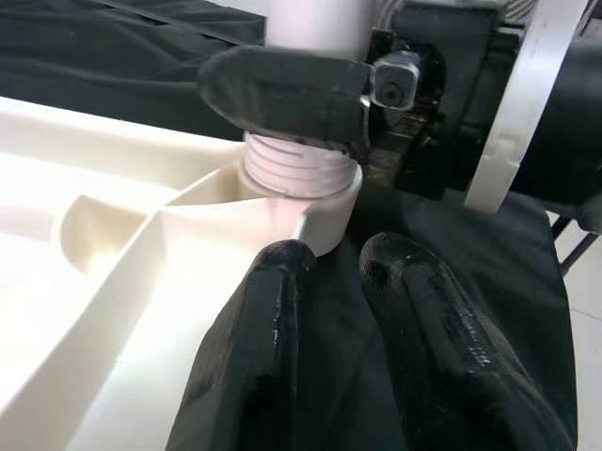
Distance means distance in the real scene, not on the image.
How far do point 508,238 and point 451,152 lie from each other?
11.3 centimetres

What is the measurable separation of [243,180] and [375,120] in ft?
0.211

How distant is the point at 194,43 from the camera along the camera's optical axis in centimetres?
30.5

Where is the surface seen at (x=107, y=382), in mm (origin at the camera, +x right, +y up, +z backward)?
(-60, -49, -117)

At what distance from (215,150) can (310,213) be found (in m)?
0.054

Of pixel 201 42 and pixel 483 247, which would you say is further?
pixel 201 42

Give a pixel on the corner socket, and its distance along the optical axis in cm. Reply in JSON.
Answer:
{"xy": [324, 211], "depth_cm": 13.8}

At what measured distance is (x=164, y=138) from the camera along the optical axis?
0.487ft

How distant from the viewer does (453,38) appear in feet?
0.309

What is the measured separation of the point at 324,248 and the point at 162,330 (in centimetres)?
6.6

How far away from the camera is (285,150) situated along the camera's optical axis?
0.125 m

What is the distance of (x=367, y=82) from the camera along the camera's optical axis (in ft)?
0.310

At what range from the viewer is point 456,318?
0.204 feet

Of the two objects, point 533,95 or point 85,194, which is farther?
point 85,194

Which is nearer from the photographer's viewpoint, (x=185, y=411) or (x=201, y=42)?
(x=185, y=411)

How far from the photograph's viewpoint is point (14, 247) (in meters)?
0.141

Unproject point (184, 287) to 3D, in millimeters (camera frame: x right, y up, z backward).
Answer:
(-44, -23, -143)

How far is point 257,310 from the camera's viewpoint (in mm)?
66
